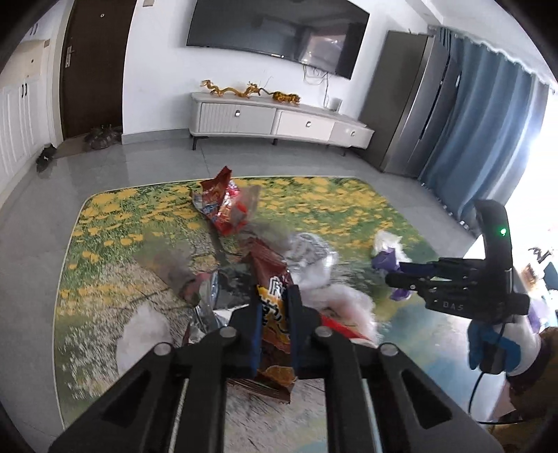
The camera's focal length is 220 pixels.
Assess if point (420, 267) is at a larger distance from the camera than point (308, 187). Yes or no?
Answer:
No.
Looking at this photo, is point (204, 321) farther from the camera than point (309, 284)? Yes or no?
Answer:
No.
what is distance of point (163, 319) to the camera
[centimeters]
Answer:
16.4 centimeters.
Find out if point (375, 97) is farther than 100 centimeters from the camera
Yes or no?
Answer:
Yes.
What's the z-distance of point (288, 320) from the camera? [centimeters]
Answer:
9.3 centimeters.
What's the straight distance from point (375, 97) over to point (309, 284)? [centimeters]
Answer:
250.8 centimeters.
